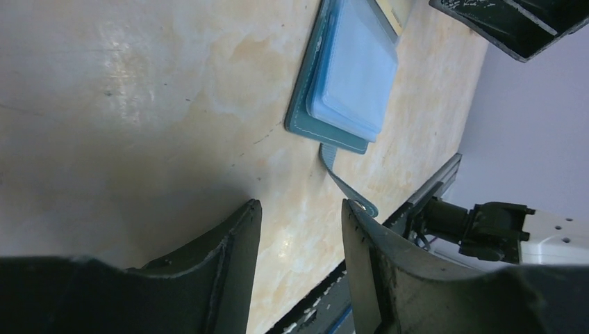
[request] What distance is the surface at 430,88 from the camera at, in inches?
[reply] 13.9 inches.
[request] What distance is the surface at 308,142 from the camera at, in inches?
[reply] 6.9 inches.
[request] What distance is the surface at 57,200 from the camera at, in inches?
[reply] 3.3 inches.
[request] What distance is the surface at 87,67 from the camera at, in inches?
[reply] 3.1 inches.
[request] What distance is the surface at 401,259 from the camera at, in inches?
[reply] 3.0 inches.
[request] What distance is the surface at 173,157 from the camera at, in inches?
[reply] 4.2 inches.
